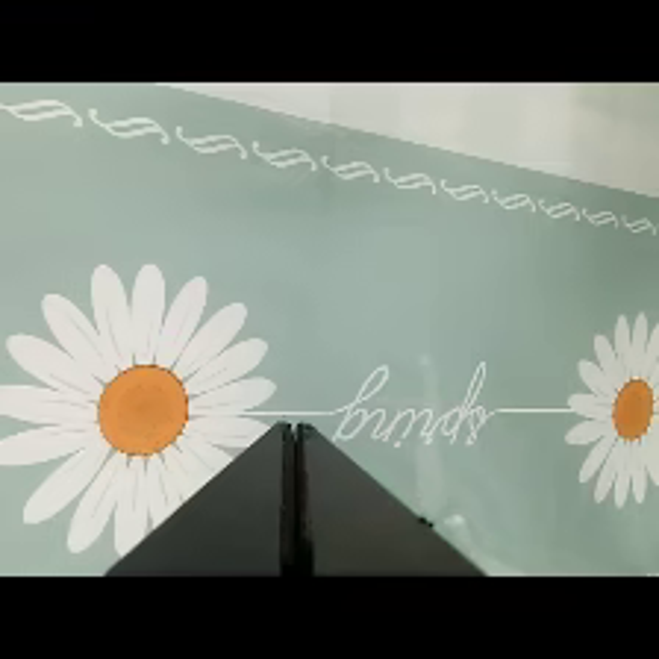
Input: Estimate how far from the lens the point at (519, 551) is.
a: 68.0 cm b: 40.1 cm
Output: b
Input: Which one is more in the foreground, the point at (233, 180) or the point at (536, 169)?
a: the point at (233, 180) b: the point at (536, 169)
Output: a
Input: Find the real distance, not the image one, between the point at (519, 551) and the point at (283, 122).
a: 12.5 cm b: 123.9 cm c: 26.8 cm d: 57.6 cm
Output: c
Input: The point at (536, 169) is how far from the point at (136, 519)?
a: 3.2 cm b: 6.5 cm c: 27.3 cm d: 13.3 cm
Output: c
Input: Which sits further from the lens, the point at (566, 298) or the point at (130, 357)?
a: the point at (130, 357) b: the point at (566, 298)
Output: b
